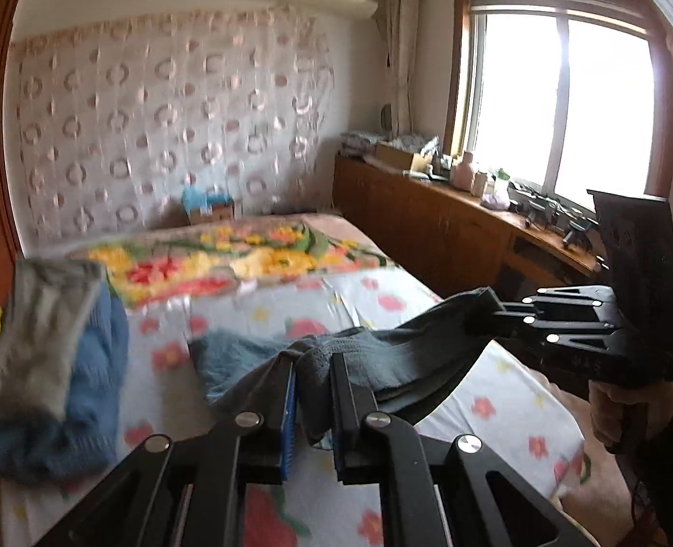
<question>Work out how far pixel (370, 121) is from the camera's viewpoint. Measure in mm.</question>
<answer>2245mm.</answer>
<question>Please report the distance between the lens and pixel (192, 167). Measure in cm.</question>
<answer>173.8cm.</answer>
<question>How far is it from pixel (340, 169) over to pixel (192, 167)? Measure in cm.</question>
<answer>112.1cm.</answer>
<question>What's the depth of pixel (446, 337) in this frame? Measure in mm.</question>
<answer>194mm.</answer>
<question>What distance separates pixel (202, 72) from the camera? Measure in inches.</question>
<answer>56.5in.</answer>
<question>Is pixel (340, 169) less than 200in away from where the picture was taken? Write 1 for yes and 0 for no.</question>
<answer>1</answer>
